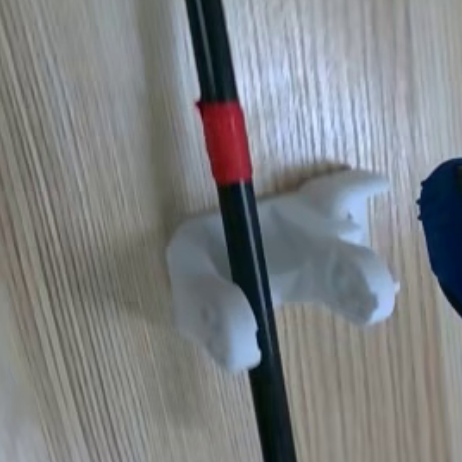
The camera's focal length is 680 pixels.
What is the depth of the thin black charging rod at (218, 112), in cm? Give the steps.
Actual size ≈ 1.3 cm
Opposite edges: (200, 116), (241, 109)
Size in the image = sqrt((241 - 200)^2 + (116 - 109)^2) = 42 px
Distance = focal length * actual size / size in the image = 680 * 1.3 / 42 = 21.0 cm
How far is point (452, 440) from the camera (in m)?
0.308
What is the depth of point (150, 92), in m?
0.227
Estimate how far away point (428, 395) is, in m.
0.298
